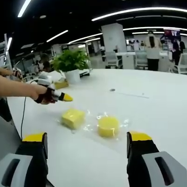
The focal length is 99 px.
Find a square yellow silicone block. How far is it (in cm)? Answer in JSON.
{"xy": [73, 117], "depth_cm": 38.9}
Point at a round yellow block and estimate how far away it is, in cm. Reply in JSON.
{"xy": [107, 125], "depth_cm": 31.9}
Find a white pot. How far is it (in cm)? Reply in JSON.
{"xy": [72, 72], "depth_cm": 88.3}
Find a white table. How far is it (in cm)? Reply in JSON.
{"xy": [160, 115], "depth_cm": 32.4}
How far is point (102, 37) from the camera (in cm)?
522.1
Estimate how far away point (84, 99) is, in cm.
60.6
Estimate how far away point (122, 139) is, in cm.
28.4
